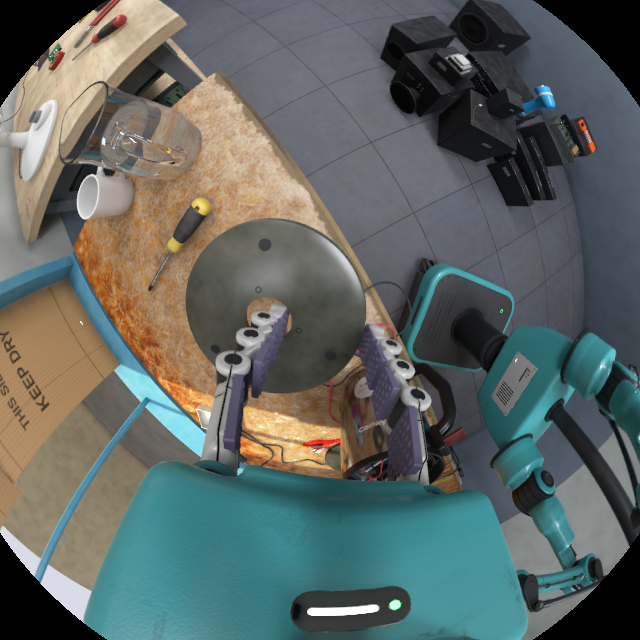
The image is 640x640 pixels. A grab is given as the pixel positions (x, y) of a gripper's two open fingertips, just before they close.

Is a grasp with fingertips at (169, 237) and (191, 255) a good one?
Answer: No

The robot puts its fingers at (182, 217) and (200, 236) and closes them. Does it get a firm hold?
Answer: Yes

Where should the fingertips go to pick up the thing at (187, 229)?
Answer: [[174, 226], [210, 227]]

